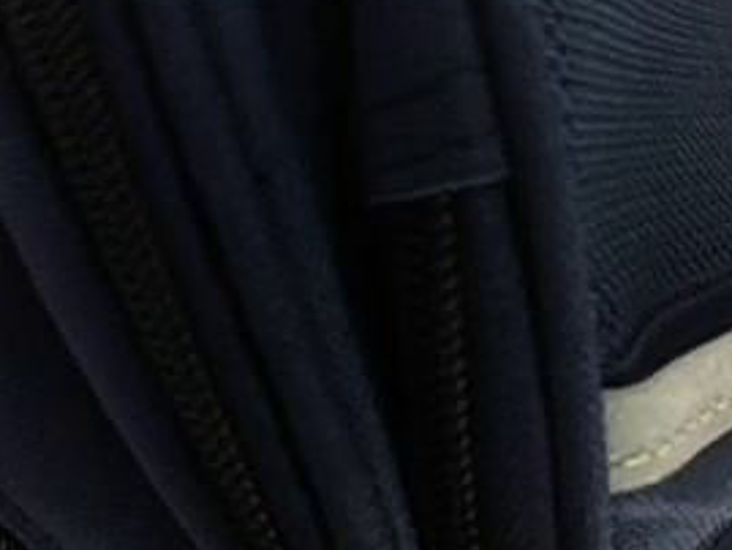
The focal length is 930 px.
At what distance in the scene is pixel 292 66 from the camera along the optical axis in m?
0.079

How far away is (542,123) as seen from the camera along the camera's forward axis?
7.6 cm

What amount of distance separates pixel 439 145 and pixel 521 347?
18 mm

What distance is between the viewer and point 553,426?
0.253 feet

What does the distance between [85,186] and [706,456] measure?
0.233 feet

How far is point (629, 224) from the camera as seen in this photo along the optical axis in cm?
9.6

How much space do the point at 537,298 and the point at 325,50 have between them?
0.028 metres

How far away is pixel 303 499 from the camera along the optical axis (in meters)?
0.075

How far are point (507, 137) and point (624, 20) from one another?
0.099 ft

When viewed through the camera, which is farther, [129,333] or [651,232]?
[651,232]

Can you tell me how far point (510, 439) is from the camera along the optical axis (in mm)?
77

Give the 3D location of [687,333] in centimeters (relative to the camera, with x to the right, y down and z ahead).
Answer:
(3.6, 0.7, 10.1)

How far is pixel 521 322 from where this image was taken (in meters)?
0.078

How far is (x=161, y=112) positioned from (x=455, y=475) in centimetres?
3.9

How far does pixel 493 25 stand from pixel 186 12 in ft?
0.084

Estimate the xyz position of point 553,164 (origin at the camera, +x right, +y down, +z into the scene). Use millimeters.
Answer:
(16, -9, 77)

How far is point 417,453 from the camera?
0.080 meters

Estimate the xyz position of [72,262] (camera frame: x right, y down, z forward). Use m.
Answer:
(-0.024, -0.001, 0.073)

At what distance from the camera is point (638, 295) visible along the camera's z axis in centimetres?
9.6
